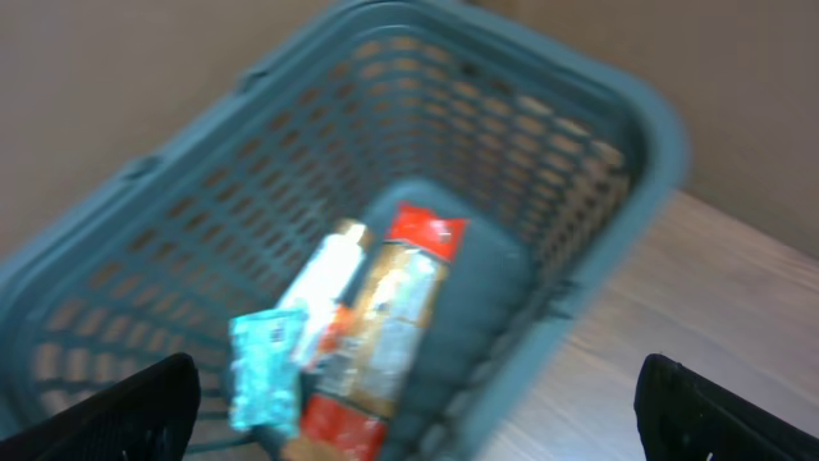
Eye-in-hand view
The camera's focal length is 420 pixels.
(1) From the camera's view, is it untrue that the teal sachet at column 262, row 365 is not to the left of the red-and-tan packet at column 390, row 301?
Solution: Yes
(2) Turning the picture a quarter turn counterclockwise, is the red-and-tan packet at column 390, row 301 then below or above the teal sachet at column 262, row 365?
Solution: Above
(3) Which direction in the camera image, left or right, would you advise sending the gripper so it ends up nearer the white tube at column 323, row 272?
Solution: Left
